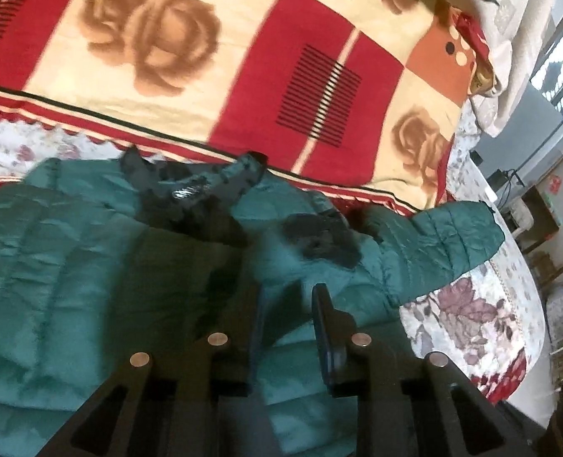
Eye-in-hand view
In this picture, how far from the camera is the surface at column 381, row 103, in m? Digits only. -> 0.399
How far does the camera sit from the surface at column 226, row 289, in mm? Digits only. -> 219
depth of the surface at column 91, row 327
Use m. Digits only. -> 0.146
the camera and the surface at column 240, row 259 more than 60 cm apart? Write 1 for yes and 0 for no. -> 0
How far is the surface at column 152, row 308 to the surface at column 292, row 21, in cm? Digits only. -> 38.2
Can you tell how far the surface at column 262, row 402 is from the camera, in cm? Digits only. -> 16.2
